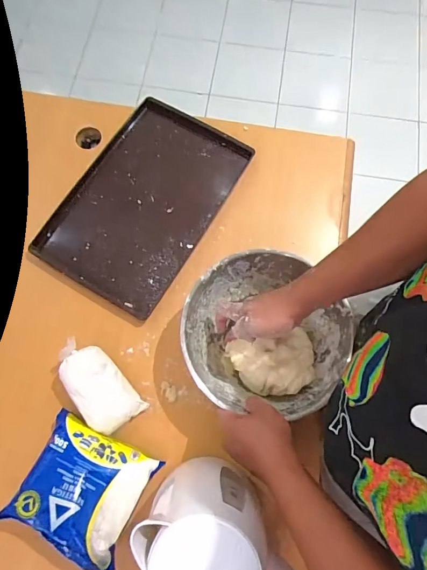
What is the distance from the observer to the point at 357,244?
1.368ft

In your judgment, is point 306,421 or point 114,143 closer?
point 306,421

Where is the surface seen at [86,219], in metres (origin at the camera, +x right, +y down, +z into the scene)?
(-0.221, -0.114, 0.667)

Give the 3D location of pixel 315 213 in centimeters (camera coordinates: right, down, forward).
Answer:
(18.2, -12.6, 67.8)

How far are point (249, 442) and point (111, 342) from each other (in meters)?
0.283

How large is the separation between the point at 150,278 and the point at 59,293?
0.157 meters

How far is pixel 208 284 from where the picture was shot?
22.54 inches

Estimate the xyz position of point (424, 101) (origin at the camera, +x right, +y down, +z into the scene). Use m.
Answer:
(0.938, -0.813, 1.699)

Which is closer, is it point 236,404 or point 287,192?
point 236,404

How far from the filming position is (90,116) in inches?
28.44

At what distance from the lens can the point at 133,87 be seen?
1.531 m

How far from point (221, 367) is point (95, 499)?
9.67 inches

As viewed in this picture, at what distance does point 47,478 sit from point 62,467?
2.2 centimetres

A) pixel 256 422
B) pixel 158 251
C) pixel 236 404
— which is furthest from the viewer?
pixel 158 251

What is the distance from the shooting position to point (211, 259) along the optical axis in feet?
2.139

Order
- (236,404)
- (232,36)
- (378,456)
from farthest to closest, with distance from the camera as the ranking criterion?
(232,36) > (236,404) > (378,456)

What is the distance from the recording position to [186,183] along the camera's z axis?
689 millimetres

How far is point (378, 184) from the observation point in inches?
58.72

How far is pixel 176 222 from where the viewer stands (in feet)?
2.193

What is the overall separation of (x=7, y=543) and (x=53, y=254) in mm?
426

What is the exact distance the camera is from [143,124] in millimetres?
720

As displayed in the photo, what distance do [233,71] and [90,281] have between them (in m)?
1.264
